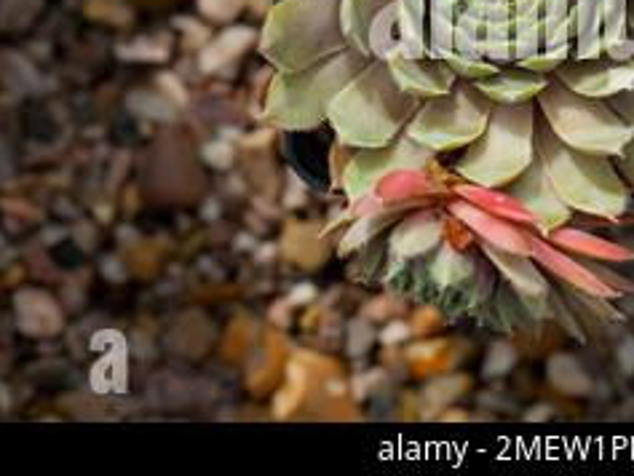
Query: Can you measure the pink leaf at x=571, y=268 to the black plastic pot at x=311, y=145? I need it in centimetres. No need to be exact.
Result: 8 centimetres
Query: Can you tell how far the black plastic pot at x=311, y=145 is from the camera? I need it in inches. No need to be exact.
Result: 21 inches
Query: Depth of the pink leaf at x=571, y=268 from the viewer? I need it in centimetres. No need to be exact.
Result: 48 centimetres
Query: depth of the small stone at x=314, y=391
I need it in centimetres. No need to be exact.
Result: 60 centimetres
